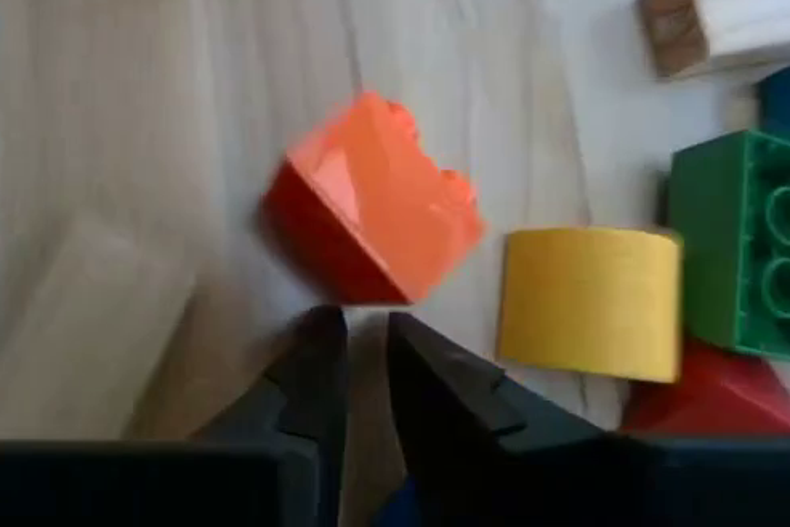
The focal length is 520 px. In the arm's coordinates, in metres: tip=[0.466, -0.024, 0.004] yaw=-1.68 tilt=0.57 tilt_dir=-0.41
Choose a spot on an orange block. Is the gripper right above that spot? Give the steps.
Orange block: pixel (374, 215)
Where the gripper would land: (364, 331)
Gap right in the picture ≈ -0.007 m
Gap up in the picture ≈ 0.018 m
Picture right, in the arm's axes = (cos(yaw), sin(yaw)) = (cos(-1.68), sin(-1.68)) = (-0.109, -0.994)
Picture up, in the arm's axes = (-sin(yaw), cos(yaw)) = (0.994, -0.109)
Move = gap right × picture right + gap up × picture up = -0.007 × (-0.109, -0.994) + 0.018 × (0.994, -0.109) = (0.019, 0.005) m
Goal = tip + move = (0.466, -0.024) + (0.019, 0.005) = (0.485, -0.019) m
Length of the move = √(0.019² + 0.005²) = 0.01965 m
Lined up (within 0.02 m)? 0.01965 < 0.02, so yes
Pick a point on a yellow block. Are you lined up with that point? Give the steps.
Yellow block: pixel (590, 301)
Where the gripper would land: (364, 331)
Gap right in the picture ≈ 0.042 m
Gap up in the picture ≈ 0.006 m
Picture right, in the arm's axes = (cos(yaw), sin(yaw)) = (cos(-1.68), sin(-1.68)) = (-0.109, -0.994)
Picture up, in the arm's axes = (-sin(yaw), cos(yaw)) = (0.994, -0.109)
Move = gap right × picture right + gap up × picture up = 0.042 × (-0.109, -0.994) + 0.006 × (0.994, -0.109) = (0.001, -0.042) m
Goal = tip + move = (0.466, -0.024) + (0.001, -0.042) = (0.467, -0.066) m
Length of the move = √(0.001² + (-0.042)²) = 0.042 m
Lined up (within 0.02 m)? 0.042 ≥ 0.02, so no
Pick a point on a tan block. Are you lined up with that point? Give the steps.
Tan block: pixel (72, 351)
Where the gripper would land: (364, 331)
Gap right in the picture ≈ -0.060 m
Gap up in the picture ≈ -0.004 m
Picture right, in the arm's axes = (cos(yaw), sin(yaw)) = (cos(-1.68), sin(-1.68)) = (-0.109, -0.994)
Picture up, in the arm's axes = (-sin(yaw), cos(yaw)) = (0.994, -0.109)
Move = gap right × picture right + gap up × picture up = -0.060 × (-0.109, -0.994) + (-0.004) × (0.994, -0.109) = (0.003, 0.060) m
Goal = tip + move = (0.466, -0.024) + (0.003, 0.060) = (0.469, 0.036) m
Length of the move = √(0.003² + 0.060²) = 0.060 m
Lined up (within 0.02 m)? 0.060 ≥ 0.02, so no
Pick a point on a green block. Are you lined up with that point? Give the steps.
Green block: pixel (753, 241)
Where the gripper would land: (364, 331)
Gap right in the picture ≈ 0.084 m
Gap up in the picture ≈ 0.019 m
Picture right, in the arm's axes = (cos(yaw), sin(yaw)) = (cos(-1.68), sin(-1.68)) = (-0.109, -0.994)
Picture up, in the arm's axes = (-sin(yaw), cos(yaw)) = (0.994, -0.109)
Move = gap right × picture right + gap up × picture up = 0.084 × (-0.109, -0.994) + 0.019 × (0.994, -0.109) = (0.010, -0.086) m
Goal = tip + move = (0.466, -0.024) + (0.010, -0.086) = (0.476, -0.110) m
Length of the move = √(0.010² + (-0.086)²) = 0.087 m
Lined up (within 0.02 m)? 0.087 ≥ 0.02, so no
